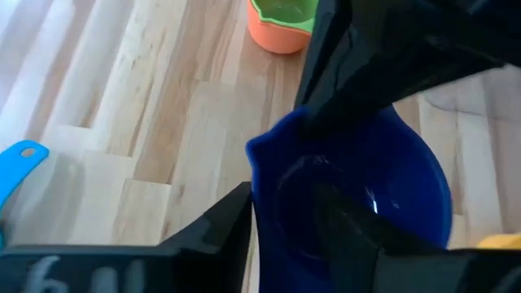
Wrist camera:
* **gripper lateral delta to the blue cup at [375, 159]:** 5cm right
